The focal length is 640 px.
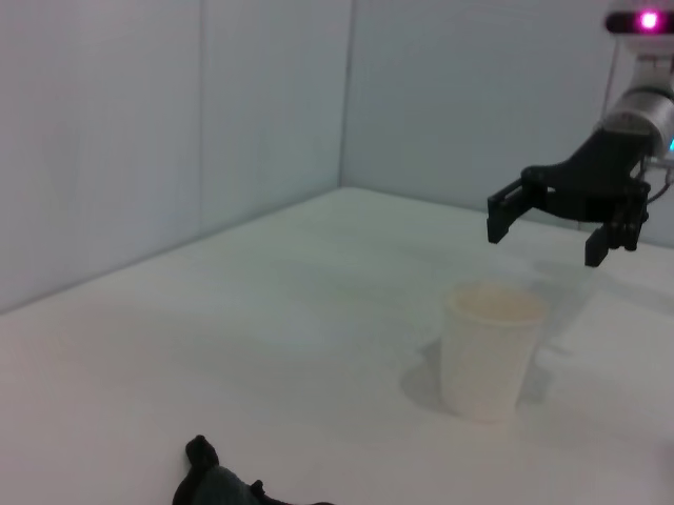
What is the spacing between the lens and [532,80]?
0.92 m

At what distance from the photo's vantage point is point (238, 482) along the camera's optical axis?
0.35m

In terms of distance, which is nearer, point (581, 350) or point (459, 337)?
point (459, 337)

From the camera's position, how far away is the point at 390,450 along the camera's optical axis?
0.40 m

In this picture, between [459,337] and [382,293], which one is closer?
[459,337]

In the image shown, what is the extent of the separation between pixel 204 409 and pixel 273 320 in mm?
148

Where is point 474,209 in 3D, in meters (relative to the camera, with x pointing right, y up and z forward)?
(0.225, 0.071, 0.999)

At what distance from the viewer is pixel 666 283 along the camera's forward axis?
0.76 meters

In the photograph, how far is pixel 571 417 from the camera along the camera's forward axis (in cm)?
45.9

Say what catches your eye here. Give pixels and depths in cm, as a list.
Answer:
- cup (487,352): 42.4 cm

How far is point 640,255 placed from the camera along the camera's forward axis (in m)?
0.86

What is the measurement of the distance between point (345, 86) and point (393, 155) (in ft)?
0.44

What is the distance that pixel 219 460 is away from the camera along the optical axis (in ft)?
1.24

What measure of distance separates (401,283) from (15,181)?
14.68 inches

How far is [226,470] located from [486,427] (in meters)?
0.18

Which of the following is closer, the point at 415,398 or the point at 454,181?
the point at 415,398

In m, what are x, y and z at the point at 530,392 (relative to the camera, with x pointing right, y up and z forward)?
(0.151, -0.104, 0.486)

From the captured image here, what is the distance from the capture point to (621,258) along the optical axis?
0.84 m
